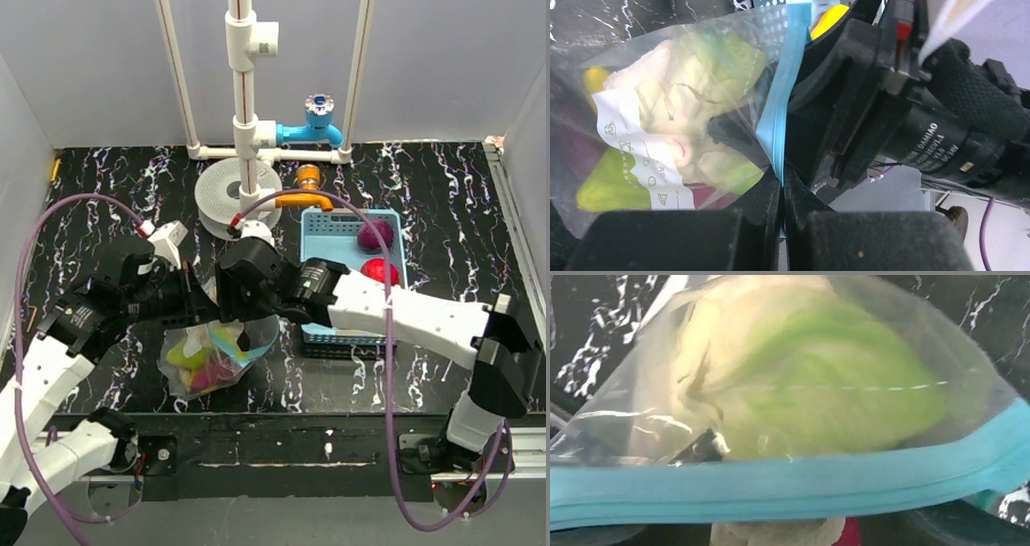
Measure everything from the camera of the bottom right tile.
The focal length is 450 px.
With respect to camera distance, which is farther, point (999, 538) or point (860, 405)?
point (860, 405)

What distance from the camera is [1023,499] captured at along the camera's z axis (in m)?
0.278

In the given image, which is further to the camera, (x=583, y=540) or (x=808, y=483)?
(x=808, y=483)

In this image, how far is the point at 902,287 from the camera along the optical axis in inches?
10.89

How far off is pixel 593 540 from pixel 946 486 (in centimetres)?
6.3

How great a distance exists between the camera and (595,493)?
84 millimetres

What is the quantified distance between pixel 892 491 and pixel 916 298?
0.194m

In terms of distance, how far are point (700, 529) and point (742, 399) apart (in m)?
0.035

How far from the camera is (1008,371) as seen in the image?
0.264 m

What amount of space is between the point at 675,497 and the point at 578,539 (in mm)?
25

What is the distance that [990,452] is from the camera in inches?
3.56

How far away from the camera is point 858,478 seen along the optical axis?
88 millimetres

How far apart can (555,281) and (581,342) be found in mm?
58

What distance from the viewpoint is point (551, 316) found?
15.57 inches

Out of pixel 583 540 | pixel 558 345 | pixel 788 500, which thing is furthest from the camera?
pixel 558 345

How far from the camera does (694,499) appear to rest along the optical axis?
3.39 inches

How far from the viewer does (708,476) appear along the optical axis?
88mm

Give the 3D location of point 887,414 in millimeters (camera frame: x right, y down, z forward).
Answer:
(22, 1, 103)

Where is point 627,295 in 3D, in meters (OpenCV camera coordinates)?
(-0.133, -0.094, 0.359)

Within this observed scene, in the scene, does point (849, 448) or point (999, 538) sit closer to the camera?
point (999, 538)

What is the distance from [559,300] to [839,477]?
15.13 inches

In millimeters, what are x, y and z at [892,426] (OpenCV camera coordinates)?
(23, 3, 101)

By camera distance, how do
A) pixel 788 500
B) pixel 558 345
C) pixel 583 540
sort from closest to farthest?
pixel 583 540
pixel 788 500
pixel 558 345
